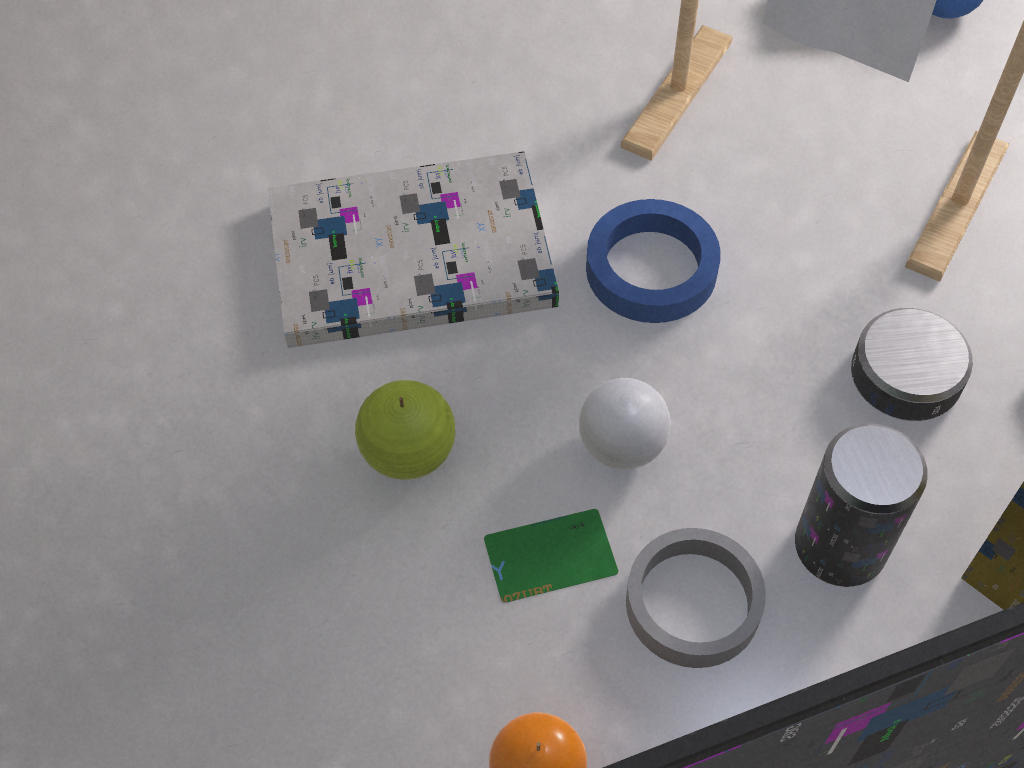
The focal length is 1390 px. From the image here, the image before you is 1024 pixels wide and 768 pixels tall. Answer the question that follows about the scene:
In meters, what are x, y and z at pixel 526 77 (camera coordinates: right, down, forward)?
(0.013, -0.273, 1.240)

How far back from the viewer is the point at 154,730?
36.54 inches

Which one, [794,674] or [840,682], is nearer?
[840,682]

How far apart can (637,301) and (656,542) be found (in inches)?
8.11

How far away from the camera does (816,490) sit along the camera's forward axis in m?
0.920

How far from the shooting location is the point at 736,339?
109.1cm

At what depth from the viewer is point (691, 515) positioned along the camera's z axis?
101.0 cm

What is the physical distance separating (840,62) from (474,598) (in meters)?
0.607

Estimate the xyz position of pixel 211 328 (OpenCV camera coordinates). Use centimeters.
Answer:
(-23.7, -4.4, 109.9)

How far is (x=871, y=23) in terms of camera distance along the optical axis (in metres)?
1.039

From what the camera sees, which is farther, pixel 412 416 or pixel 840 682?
pixel 412 416

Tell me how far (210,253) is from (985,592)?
65.1 cm

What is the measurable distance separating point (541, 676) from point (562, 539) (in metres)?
0.103

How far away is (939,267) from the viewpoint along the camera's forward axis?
3.647 ft

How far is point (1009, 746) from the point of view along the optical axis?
0.688 metres

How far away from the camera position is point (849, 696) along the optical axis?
1.580ft

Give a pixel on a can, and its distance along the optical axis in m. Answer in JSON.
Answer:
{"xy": [860, 503], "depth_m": 0.880}

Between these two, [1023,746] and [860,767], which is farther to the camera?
[1023,746]
